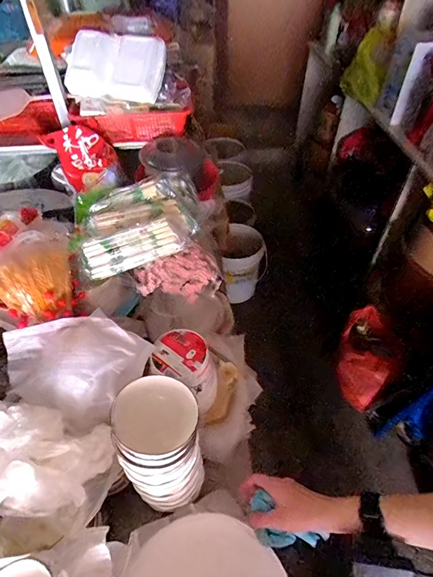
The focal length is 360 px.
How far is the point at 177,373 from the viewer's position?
63.1 centimetres

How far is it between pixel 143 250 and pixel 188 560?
1.823 ft

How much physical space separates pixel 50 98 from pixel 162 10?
1.083 m

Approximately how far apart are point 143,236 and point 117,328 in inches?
8.28

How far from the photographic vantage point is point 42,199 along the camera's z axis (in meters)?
1.155

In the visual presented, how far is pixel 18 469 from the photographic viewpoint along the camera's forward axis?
1.610 ft

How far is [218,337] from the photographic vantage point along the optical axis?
2.667ft

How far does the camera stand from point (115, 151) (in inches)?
41.41

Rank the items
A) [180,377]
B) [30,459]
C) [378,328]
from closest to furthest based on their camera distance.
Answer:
[30,459] < [180,377] < [378,328]

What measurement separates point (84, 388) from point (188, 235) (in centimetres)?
39.2

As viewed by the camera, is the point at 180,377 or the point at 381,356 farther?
the point at 381,356

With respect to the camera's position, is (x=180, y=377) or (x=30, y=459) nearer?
(x=30, y=459)

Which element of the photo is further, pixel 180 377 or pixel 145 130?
pixel 145 130

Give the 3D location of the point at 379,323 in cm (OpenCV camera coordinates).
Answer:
(69.5, 15.1, 151.9)

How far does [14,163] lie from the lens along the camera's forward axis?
1247 mm

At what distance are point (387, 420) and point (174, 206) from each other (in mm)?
1350

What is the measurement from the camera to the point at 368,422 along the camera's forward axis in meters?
1.600

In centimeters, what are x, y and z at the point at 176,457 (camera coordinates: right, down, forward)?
(-5.6, 23.5, 49.4)

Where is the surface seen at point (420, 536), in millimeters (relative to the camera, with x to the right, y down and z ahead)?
(245, 297, 425)

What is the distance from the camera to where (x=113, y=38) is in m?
0.939

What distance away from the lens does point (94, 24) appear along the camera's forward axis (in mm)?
1518

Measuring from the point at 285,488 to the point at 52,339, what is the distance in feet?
1.524

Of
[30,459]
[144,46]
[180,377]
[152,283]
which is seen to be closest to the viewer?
[30,459]
